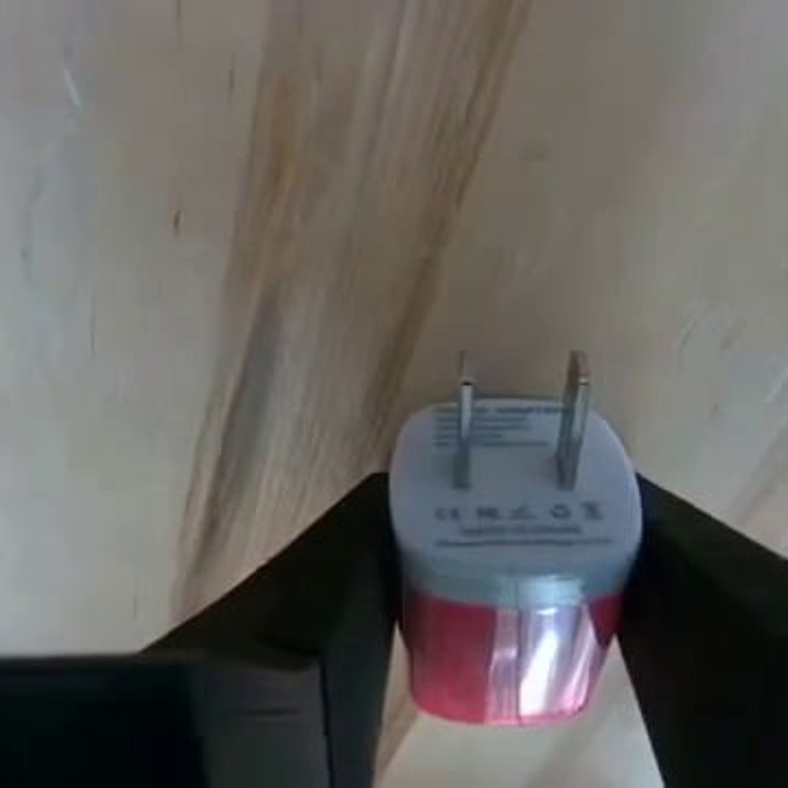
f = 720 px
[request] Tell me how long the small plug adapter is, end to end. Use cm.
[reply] 4.3 centimeters
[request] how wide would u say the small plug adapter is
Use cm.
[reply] 2.8 centimeters
